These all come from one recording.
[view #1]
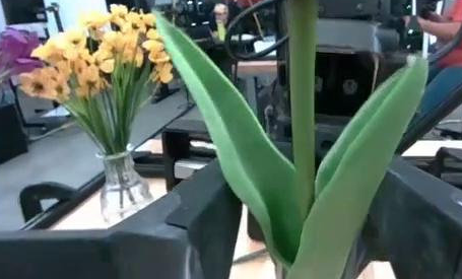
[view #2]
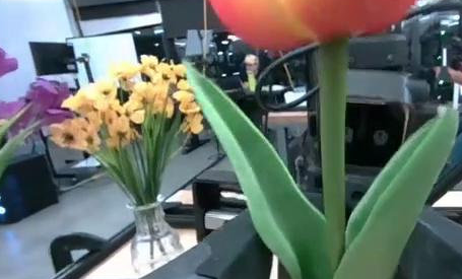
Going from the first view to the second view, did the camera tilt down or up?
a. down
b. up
b
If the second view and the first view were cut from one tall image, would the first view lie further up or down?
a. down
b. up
a
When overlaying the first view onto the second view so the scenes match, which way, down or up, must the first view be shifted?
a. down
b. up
a
